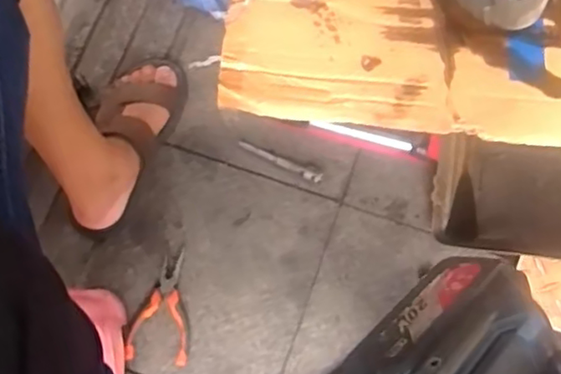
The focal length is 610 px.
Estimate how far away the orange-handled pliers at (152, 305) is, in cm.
81.6
